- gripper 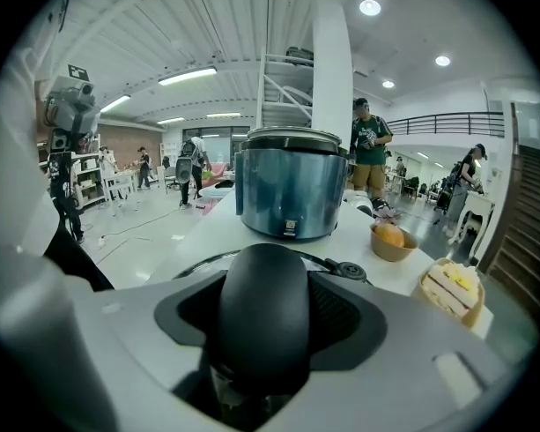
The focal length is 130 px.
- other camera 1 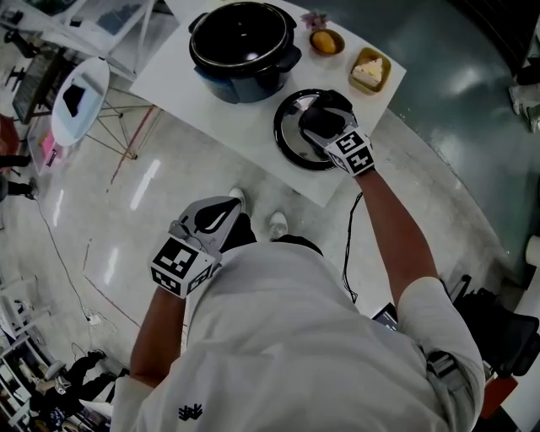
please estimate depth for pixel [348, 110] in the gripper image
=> 74.0 cm.
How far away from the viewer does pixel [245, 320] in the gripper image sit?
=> 7.0 cm.
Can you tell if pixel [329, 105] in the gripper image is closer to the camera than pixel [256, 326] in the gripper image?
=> No.
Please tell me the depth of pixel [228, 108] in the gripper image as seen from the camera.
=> 383.8 cm.
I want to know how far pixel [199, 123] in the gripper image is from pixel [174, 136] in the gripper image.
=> 149.5 cm.
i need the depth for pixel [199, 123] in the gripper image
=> 469.3 cm.
